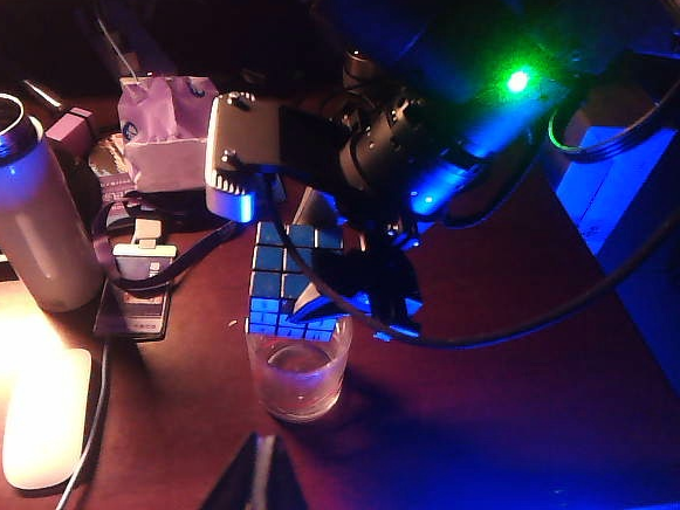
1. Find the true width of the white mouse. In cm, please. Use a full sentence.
The white mouse has a width of 5.9 cm.
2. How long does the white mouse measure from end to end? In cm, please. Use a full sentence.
Taking its longest dimension, the white mouse measures about 10.5 cm.
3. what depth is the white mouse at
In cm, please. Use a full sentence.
From where the picture was taken, the white mouse is about 40.8 cm away.
